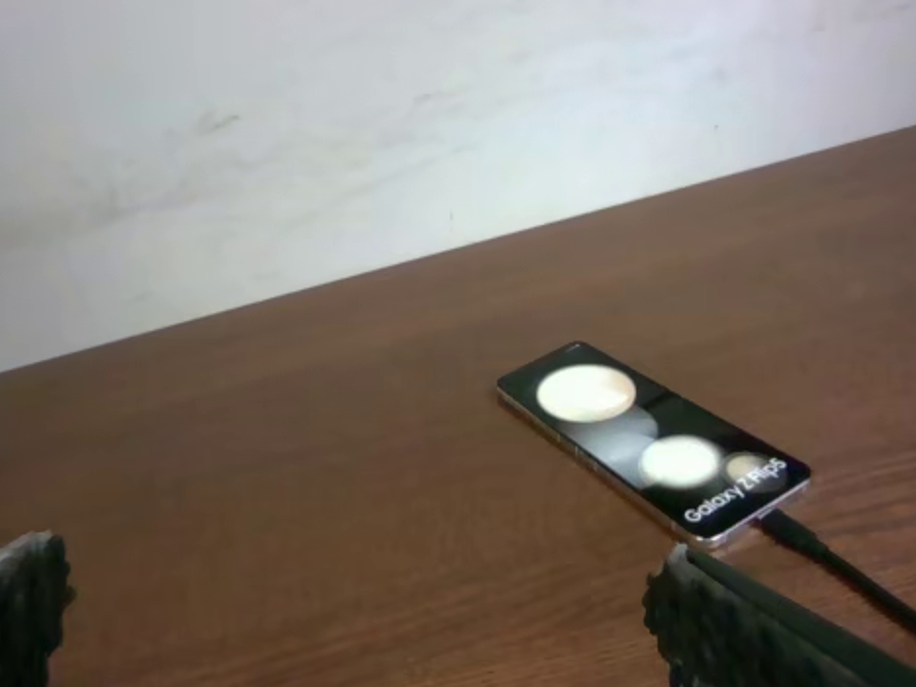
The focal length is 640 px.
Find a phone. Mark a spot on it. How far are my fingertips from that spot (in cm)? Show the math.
Where the fingertips would meet: at (367, 578), depth ≈ 9.5 cm
Phone: at (687, 466), depth ≈ 31.4 cm
Forward = object depth − fingertip depth = 31.4 − 9.5 = 21.9 cm
Right of the fingertips ≈ 15.7 cm
Down from the fingertips ≈ 2.3 cm
Straight-line distance = √(forward² + right² + down²) = √(21.9² + 15.7² + 2.3²) = 27.0 cm
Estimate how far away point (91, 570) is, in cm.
36.1
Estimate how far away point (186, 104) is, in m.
0.538
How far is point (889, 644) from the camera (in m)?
0.228
